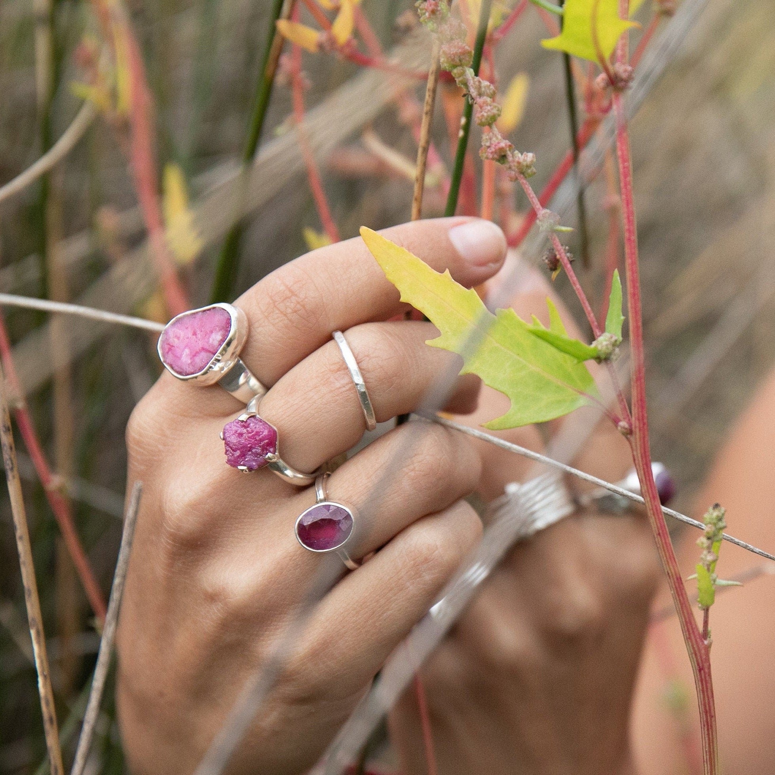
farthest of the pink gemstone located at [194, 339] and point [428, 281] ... The pink gemstone located at [194, 339].
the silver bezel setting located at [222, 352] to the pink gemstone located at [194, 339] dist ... 0.6 cm.
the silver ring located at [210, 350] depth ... 19.0 cm.
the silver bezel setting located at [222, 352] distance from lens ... 18.9 cm.
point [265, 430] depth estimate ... 18.9 cm.
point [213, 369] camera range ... 19.1 cm.
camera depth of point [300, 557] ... 19.8 cm.
